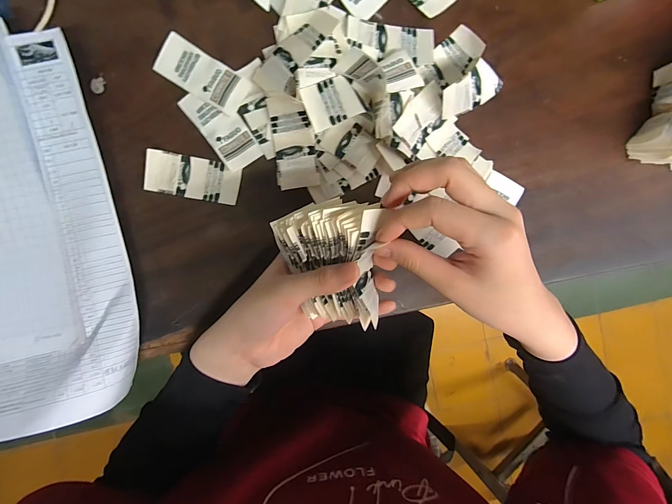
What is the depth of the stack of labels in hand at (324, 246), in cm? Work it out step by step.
Opposite edges: (332, 198), (332, 322)
Real span ≈ 9.1 cm
Span in pixels = 322 − 198 = 124 px
Focal length ≈ 340 px
Depth = focal length × real span / span in pixels = 340 × 9.1 / 124 = 25.0 cm
